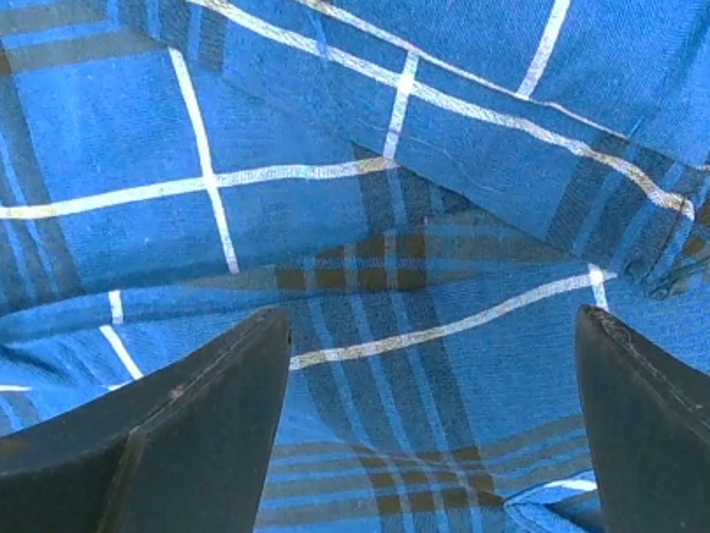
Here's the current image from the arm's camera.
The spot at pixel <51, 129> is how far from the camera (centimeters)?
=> Maybe 19.1 cm.
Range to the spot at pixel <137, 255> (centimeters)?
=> Estimated at 20.2 cm.
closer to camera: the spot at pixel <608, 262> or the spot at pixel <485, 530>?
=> The nearer one is the spot at pixel <608, 262>.
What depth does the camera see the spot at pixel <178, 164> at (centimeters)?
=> 19.0 cm.
